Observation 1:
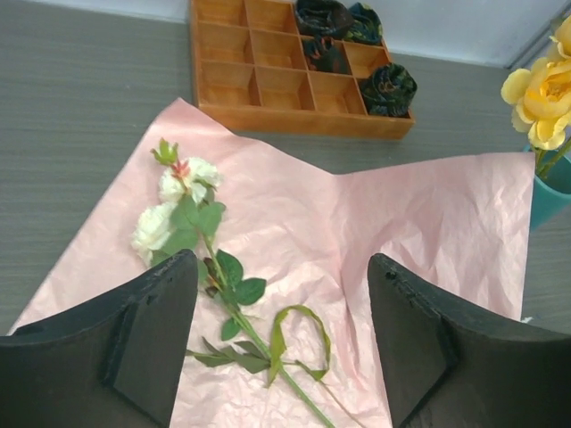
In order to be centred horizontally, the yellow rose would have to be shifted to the left.
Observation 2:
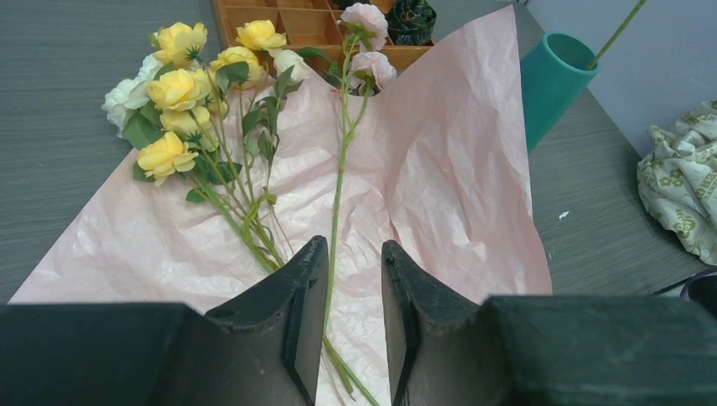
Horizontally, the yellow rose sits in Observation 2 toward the left.
